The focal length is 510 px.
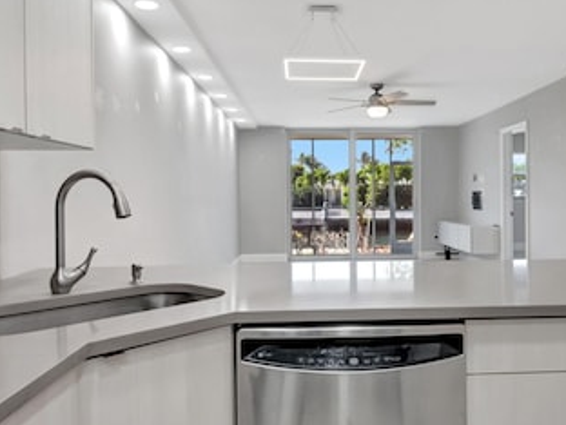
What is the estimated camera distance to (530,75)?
5476 mm

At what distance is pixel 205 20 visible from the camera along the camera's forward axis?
382 centimetres

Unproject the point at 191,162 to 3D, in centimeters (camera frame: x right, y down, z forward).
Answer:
(-92, -53, 548)

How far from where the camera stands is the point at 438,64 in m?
5.07

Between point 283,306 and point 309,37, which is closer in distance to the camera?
point 283,306

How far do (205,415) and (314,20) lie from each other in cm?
316

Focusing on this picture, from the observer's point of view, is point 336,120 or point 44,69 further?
point 336,120

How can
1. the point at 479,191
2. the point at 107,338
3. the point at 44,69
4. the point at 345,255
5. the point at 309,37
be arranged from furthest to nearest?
the point at 345,255 > the point at 479,191 > the point at 309,37 > the point at 44,69 > the point at 107,338

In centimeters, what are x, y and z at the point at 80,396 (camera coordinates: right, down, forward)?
(-46, 42, 127)

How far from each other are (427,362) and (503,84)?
5.51 metres

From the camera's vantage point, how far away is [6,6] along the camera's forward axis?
1487 millimetres

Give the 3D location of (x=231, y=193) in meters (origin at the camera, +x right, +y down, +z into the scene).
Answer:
(-0.82, -0.34, 8.89)

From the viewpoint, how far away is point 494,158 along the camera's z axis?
802cm

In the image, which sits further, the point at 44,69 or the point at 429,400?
the point at 44,69

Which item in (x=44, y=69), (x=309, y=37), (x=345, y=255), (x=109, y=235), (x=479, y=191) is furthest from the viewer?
(x=345, y=255)

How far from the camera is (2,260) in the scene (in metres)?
2.11

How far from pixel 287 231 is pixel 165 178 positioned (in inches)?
232

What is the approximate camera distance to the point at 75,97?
1946 millimetres

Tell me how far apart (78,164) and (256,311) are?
1.78m

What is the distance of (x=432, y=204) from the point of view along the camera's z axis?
10158 millimetres

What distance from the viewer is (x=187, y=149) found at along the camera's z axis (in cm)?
530

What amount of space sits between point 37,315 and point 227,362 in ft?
2.32

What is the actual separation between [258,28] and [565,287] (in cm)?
314
